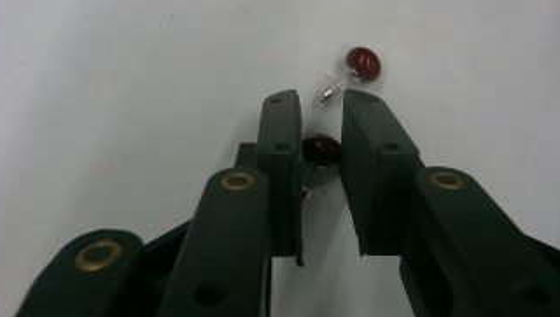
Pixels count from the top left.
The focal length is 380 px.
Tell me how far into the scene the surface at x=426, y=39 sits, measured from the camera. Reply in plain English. The distance from the camera to the surface at x=426, y=39 is 5 inches.
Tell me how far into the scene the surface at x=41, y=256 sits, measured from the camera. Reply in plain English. In this image, the depth of the surface at x=41, y=256 is roughly 4 inches.
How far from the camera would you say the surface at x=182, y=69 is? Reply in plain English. The z-distance from the camera to the surface at x=182, y=69 is 5 inches.
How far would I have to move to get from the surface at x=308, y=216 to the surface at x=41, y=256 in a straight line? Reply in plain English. Taking depth into account, the surface at x=308, y=216 and the surface at x=41, y=256 are 3 inches apart.
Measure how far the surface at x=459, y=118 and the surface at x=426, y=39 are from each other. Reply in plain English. The segment joining the surface at x=459, y=118 and the surface at x=426, y=39 has a length of 1 inch.
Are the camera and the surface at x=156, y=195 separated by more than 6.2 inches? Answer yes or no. no
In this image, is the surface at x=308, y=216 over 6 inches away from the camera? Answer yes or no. no
